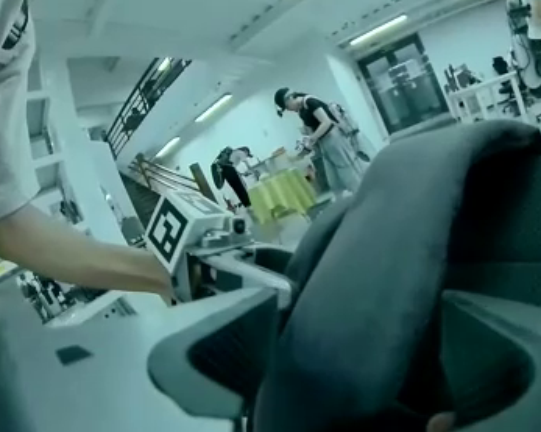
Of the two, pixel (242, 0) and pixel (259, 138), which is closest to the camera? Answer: pixel (242, 0)
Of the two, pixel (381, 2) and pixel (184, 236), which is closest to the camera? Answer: pixel (184, 236)
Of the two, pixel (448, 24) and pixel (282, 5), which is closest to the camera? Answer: pixel (282, 5)
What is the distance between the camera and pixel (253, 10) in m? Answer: around 2.52 m
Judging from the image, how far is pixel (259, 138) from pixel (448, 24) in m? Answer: around 4.70 m
